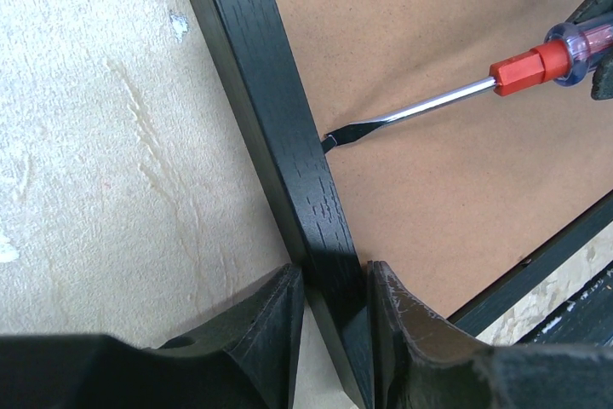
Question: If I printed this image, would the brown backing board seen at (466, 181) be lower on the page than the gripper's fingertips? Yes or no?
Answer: no

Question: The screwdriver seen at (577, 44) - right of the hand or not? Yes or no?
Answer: yes

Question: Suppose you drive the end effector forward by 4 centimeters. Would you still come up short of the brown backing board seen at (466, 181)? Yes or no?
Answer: yes

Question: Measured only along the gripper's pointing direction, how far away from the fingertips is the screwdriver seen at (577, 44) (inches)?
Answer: 1.3 inches

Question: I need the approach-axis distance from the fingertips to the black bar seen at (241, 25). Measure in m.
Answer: 0.030 meters

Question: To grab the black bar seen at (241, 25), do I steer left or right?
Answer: left

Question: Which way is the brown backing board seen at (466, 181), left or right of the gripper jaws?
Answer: right

